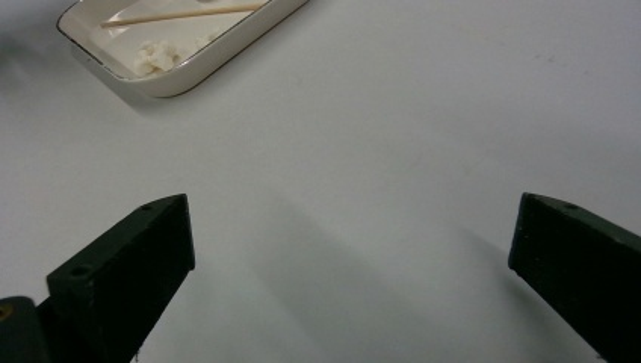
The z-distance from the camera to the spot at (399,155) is 133 mm.
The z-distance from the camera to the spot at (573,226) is 69 mm.
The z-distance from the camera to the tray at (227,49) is 185 mm.
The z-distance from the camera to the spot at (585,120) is 127 mm.
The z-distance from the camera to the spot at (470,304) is 98 mm.
